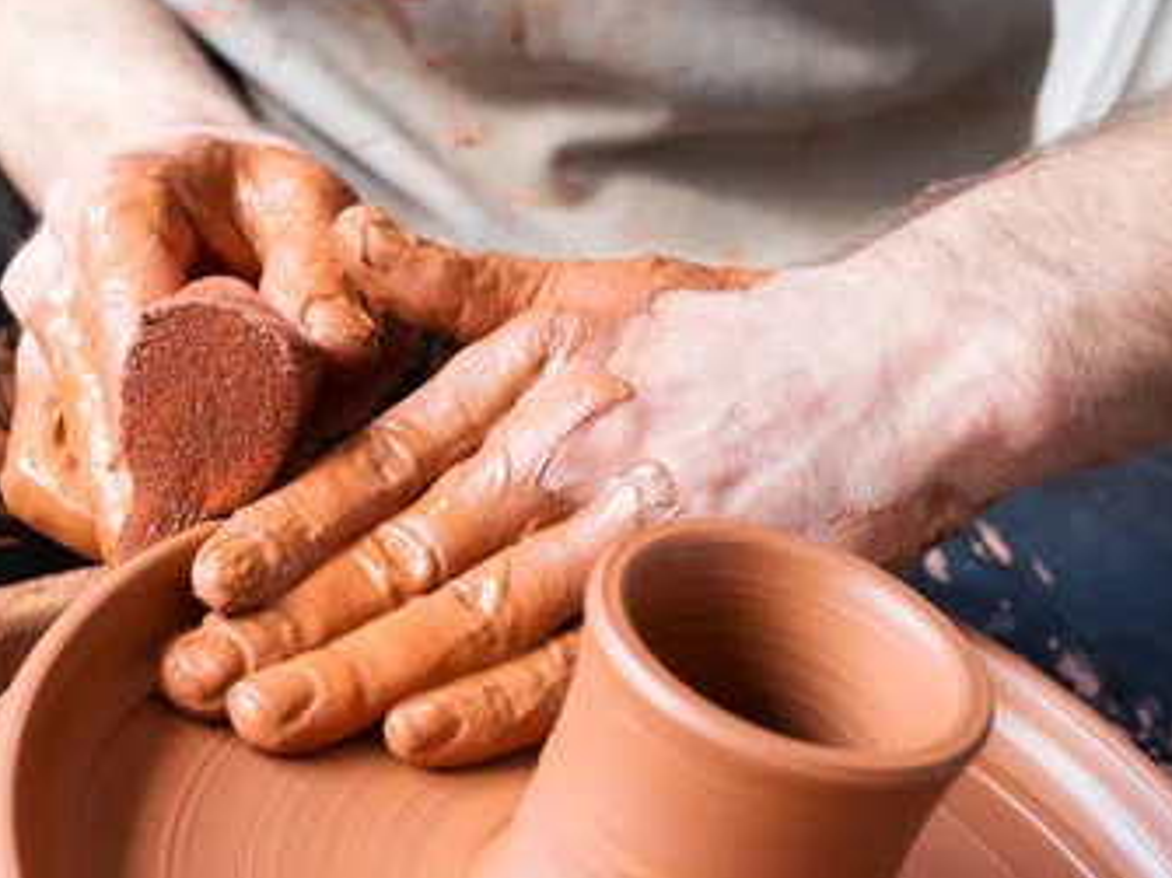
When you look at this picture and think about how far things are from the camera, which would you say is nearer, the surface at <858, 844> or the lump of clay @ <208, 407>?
The surface at <858, 844>.
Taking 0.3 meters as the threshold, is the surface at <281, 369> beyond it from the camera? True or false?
True.
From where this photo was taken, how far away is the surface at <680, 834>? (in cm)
45.0 centimeters.
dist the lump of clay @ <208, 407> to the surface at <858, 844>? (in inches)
6.7 inches.
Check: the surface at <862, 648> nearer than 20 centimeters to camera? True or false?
False.
